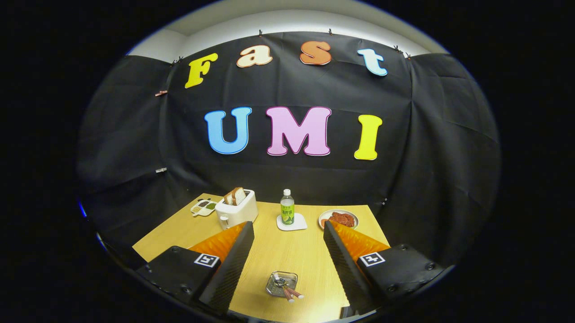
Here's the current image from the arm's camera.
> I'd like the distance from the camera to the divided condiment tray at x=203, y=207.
77.9 centimeters
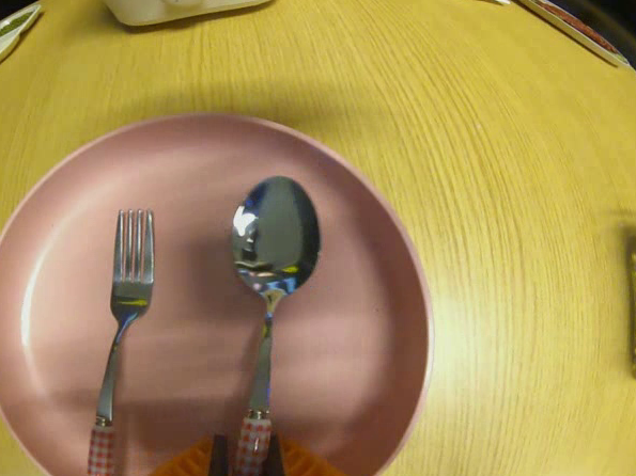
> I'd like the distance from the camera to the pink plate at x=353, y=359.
14.1 centimeters
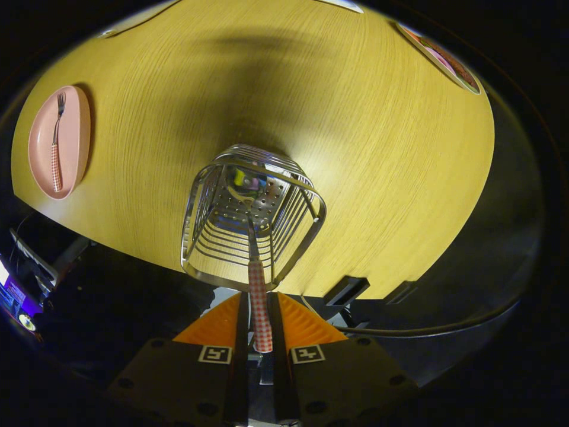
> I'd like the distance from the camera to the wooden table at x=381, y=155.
18.5 centimeters
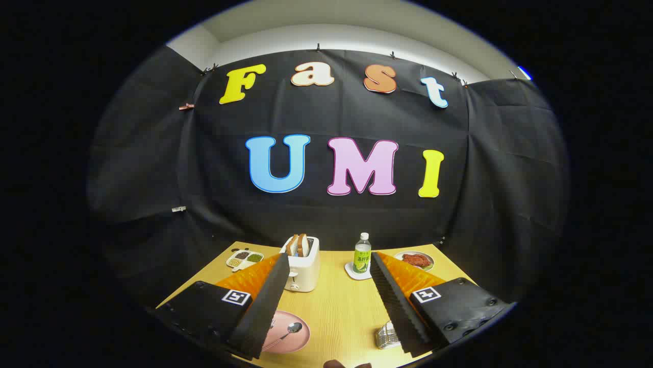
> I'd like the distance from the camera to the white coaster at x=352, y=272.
62.1 centimeters
